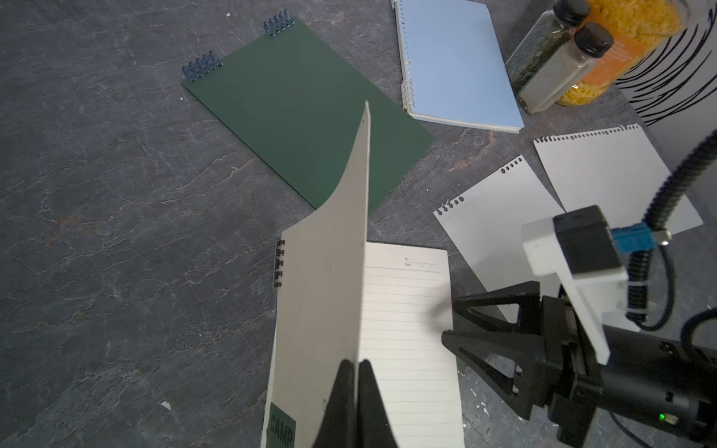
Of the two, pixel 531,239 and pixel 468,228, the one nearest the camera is pixel 531,239.
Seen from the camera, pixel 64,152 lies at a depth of 248 mm.
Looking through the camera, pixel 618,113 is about 451 mm away.
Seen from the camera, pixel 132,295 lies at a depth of 220 mm.
